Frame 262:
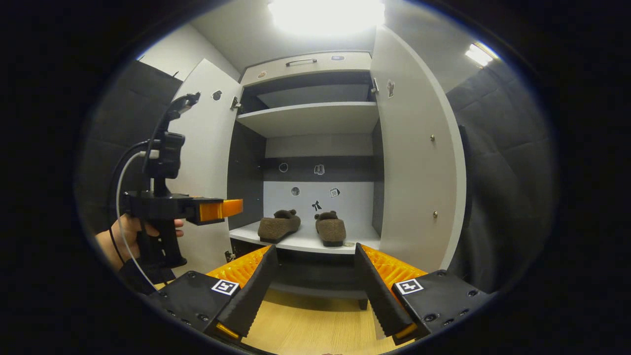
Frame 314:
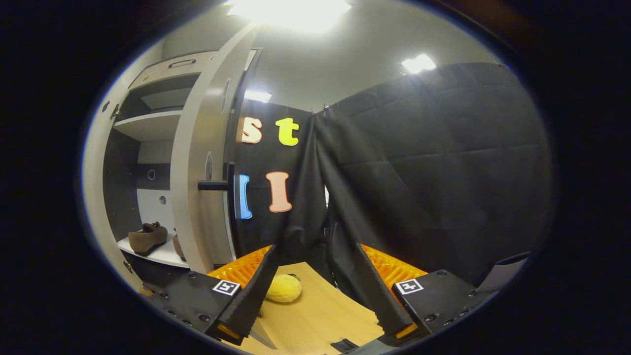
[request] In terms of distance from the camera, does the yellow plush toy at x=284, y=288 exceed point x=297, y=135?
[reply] no
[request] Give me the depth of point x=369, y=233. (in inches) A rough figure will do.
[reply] It's about 32 in away.
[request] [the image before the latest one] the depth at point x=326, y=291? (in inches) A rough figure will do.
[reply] Somewhere near 15 in.
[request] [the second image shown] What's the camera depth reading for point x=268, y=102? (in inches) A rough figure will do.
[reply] 44 in or so.
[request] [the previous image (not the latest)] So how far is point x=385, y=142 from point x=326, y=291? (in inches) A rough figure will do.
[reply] About 20 in apart.
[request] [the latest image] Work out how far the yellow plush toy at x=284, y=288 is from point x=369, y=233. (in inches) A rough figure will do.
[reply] I'd say 23 in.
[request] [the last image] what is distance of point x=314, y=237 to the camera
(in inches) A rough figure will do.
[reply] Its depth is about 46 in.
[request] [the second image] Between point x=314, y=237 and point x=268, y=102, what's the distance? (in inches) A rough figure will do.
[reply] Roughly 51 in in a straight line.
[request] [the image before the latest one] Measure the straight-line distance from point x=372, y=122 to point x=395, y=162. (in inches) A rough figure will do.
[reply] About 12 in.
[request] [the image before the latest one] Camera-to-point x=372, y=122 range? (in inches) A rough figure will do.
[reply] That's 20 in.
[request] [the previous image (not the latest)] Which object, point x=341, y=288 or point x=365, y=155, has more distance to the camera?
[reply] It would be point x=365, y=155.
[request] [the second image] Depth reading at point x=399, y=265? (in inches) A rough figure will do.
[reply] 4 in.
